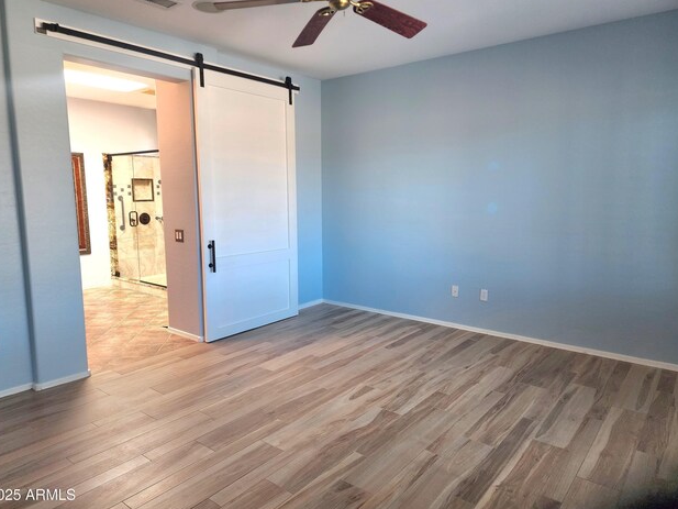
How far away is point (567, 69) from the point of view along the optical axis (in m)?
3.73

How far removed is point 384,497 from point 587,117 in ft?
11.0

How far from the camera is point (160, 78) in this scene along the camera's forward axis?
376 cm

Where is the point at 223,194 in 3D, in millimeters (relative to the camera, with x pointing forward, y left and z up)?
(4136, 1077, 564)

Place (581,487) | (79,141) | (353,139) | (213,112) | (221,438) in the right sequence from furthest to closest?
(79,141) → (353,139) → (213,112) → (221,438) → (581,487)

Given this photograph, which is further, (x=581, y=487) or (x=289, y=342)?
(x=289, y=342)

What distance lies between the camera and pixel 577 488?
2.11 metres

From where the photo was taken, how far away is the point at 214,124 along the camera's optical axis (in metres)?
4.01

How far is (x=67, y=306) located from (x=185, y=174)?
148 centimetres

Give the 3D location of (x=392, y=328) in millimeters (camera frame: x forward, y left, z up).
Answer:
(4613, -560, -766)

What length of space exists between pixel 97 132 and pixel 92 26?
3.83 metres

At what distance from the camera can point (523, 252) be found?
13.4 ft

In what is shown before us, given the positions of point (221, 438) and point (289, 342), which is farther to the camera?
point (289, 342)

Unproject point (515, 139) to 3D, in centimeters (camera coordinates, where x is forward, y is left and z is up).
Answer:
(403, -161, 105)

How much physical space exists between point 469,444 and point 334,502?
2.92ft

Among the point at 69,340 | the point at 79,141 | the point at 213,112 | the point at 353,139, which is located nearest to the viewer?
the point at 69,340

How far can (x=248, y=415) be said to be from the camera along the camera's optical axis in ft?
9.27

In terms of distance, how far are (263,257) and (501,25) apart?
2979 mm

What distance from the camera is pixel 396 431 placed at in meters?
2.63

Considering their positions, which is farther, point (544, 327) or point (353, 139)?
point (353, 139)

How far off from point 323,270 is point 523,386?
117 inches

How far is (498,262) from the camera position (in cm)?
425

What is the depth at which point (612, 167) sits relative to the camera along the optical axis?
3.60 m
